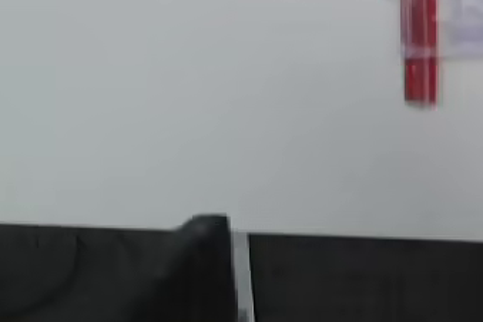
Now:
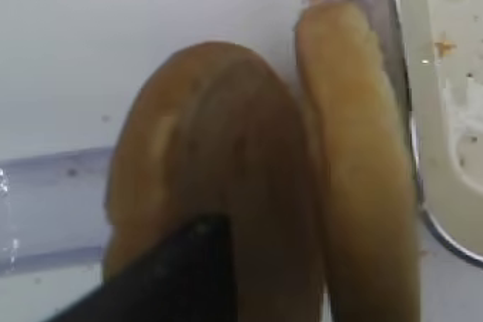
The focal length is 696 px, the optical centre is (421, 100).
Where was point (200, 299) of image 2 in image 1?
on the gripper
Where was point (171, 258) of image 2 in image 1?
on the gripper
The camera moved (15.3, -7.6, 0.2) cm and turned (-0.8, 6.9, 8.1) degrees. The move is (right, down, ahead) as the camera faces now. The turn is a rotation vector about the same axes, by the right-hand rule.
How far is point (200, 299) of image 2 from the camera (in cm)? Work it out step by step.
In image 1: it moves with the camera, so can't triangulate
Depth ≈ 10.3 cm
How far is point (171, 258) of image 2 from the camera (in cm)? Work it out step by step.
In image 1: it moves with the camera, so can't triangulate
Depth ≈ 9.8 cm
